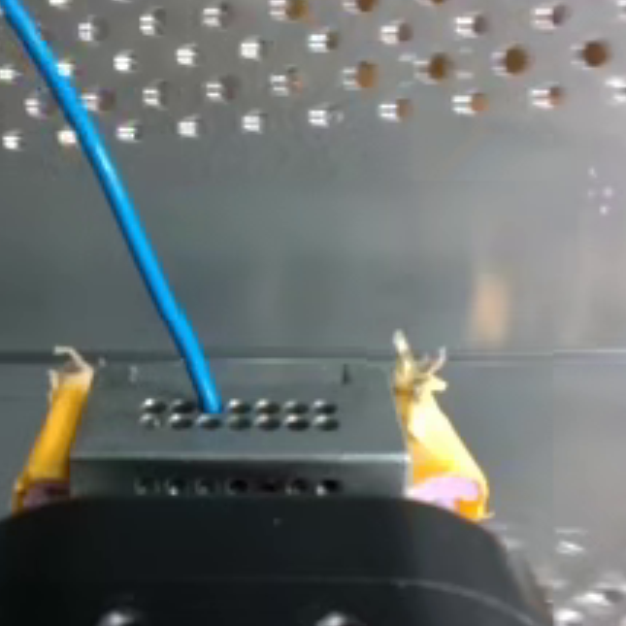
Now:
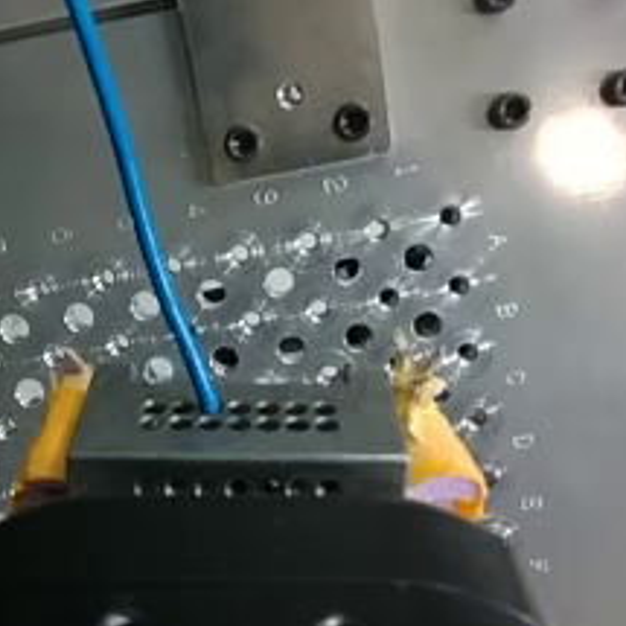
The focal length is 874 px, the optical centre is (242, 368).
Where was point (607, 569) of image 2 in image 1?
out of view
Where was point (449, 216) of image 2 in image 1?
out of view
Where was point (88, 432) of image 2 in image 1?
on the gripper
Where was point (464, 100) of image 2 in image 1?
out of view
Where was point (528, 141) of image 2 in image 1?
out of view
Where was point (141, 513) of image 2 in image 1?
on the gripper
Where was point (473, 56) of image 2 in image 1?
out of view
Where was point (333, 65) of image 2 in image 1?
out of view
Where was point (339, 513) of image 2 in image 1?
on the gripper
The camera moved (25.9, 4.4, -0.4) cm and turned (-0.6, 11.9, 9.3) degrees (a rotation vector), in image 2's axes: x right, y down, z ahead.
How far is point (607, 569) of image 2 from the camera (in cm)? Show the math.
Match in image 1: out of view, so can't triangulate
Depth by eye ~ 28.9 cm
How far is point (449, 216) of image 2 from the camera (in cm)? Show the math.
Match in image 1: out of view, so can't triangulate
Depth by eye ~ 27.4 cm
